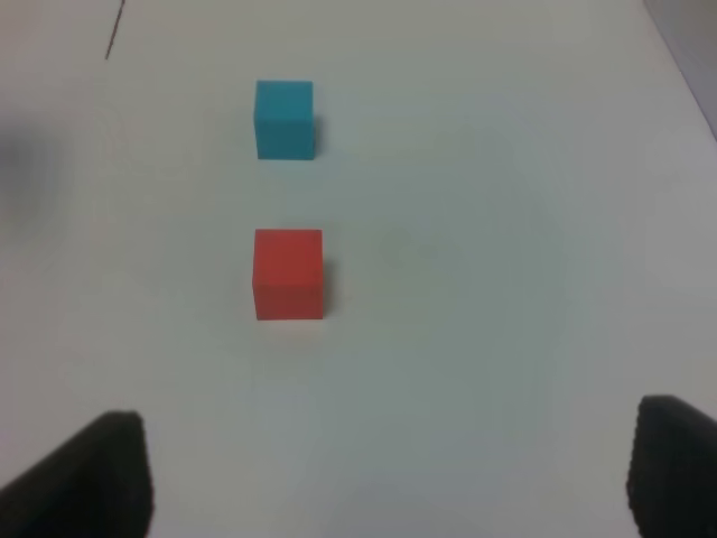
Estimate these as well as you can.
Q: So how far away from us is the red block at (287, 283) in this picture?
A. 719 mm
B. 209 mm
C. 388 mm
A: C.
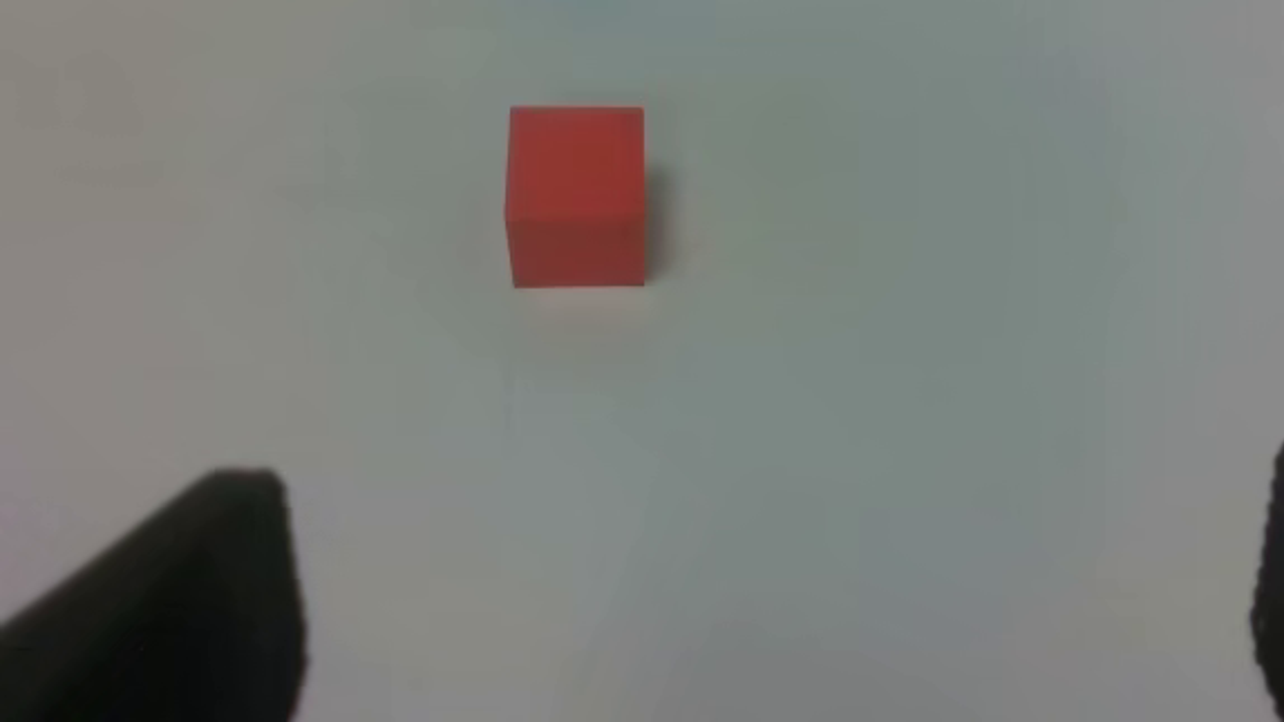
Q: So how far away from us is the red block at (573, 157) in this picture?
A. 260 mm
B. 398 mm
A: B.
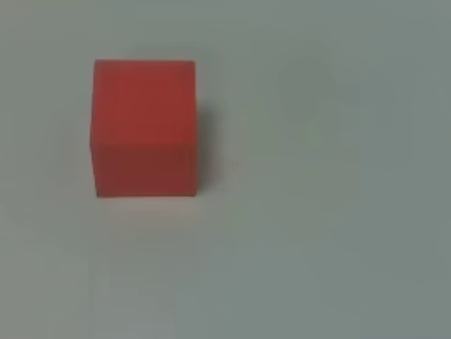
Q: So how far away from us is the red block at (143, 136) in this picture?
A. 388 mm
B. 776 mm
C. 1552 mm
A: A.
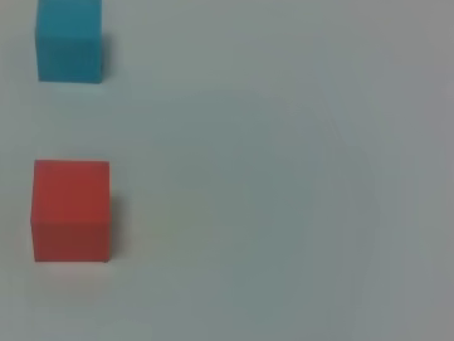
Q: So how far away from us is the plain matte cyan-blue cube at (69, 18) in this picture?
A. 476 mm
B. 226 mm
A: A.
